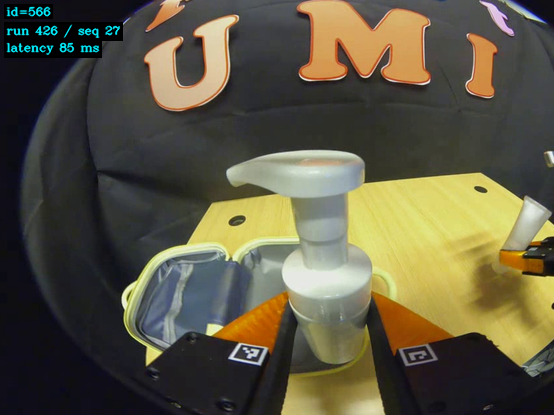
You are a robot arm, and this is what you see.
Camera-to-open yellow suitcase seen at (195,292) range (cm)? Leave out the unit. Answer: 38.5
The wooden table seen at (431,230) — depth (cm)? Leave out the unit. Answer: 43.1
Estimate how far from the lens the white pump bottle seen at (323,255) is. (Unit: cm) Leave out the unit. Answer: 8.7
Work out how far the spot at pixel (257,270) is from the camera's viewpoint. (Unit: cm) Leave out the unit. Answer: 45.3
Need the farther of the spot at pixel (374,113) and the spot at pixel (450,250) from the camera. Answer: spot at pixel (374,113)
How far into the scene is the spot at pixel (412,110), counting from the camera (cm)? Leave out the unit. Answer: 47.6
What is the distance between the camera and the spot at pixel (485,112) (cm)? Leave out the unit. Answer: 40.3
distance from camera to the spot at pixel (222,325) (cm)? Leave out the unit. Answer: 27.3
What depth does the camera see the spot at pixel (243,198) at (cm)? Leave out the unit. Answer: 79.5
